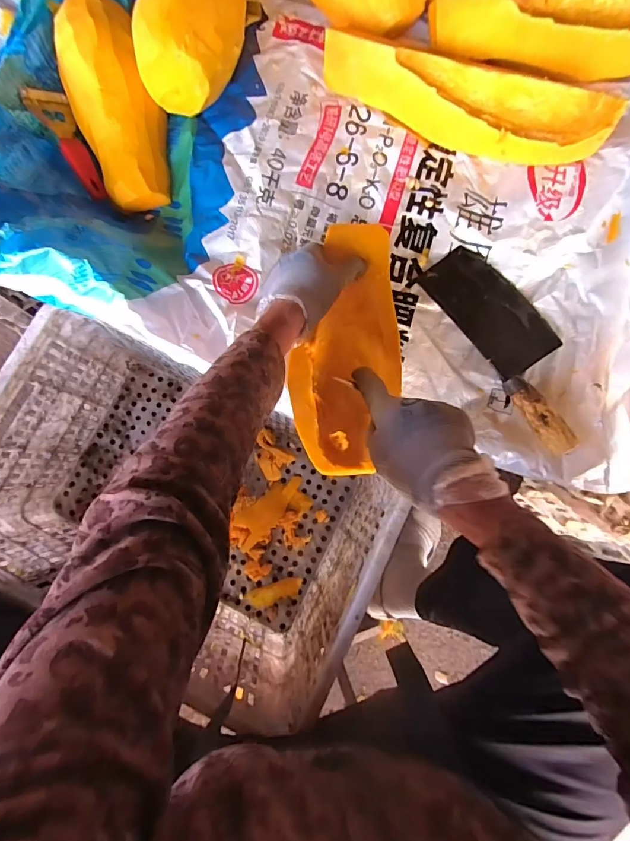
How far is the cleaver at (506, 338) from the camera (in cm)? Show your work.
Edge pixels: (435, 263), (576, 446)
Real size ≈ 27.8 cm
Apparent size = √((576 − 435)² + (446 − 263)²) = 231 px
Focal length ≈ 420 px
Depth = focal length × real size / apparent size = 420 × 27.8 / 231 = 50.5 cm
